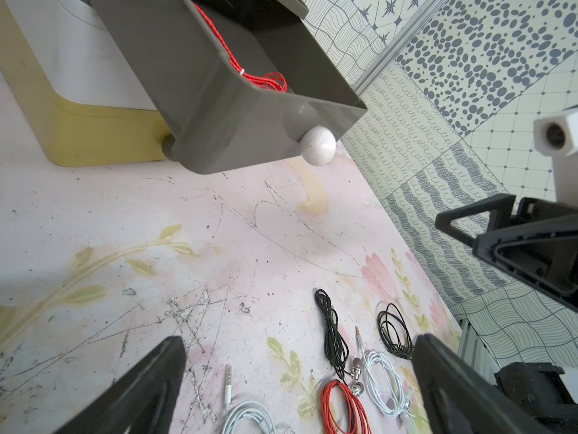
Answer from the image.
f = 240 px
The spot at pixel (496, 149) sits 59.9 centimetres from the camera.
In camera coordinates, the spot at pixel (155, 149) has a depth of 28.3 centimetres.
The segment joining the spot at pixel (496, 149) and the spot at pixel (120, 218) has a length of 80.1 centimetres.
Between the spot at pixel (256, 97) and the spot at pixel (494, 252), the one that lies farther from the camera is the spot at pixel (494, 252).
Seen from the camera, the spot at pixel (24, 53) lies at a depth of 20.3 centimetres.
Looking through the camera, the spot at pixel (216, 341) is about 24.0 centimetres away.
